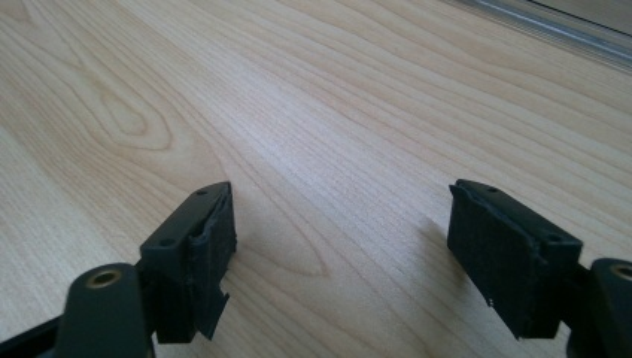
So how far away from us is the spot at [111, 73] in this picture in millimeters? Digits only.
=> 144
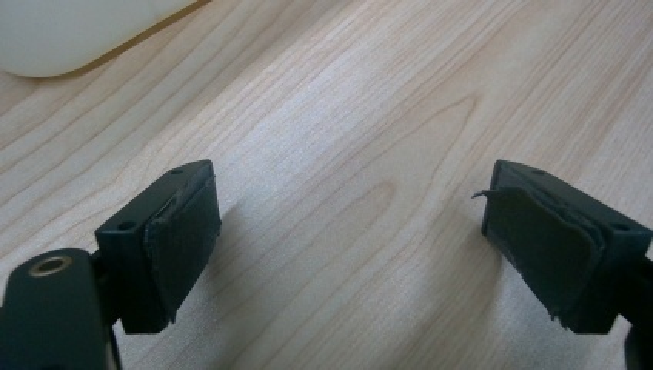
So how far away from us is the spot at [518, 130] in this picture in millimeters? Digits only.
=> 116
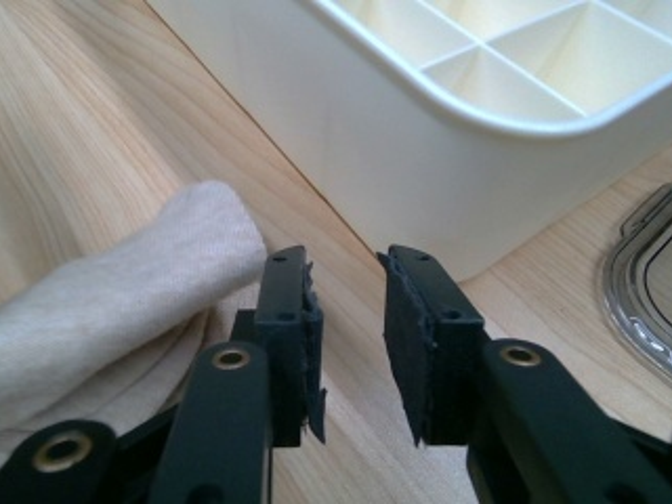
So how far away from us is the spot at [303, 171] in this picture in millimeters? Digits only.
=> 176
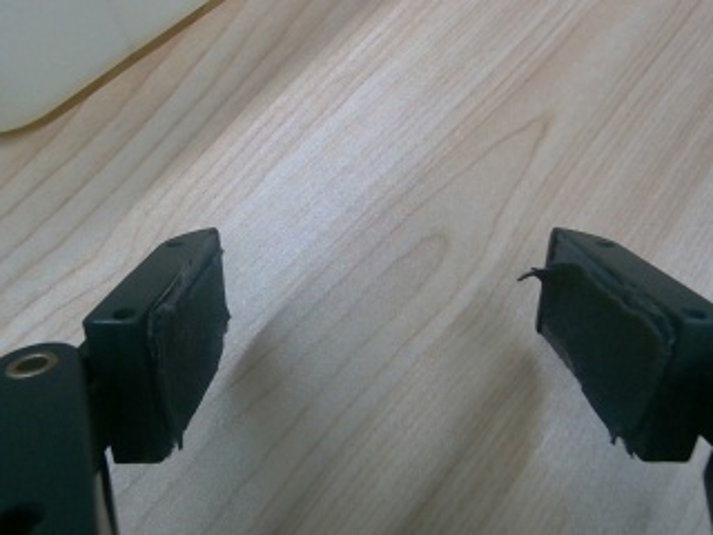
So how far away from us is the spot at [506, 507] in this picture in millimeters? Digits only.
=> 97
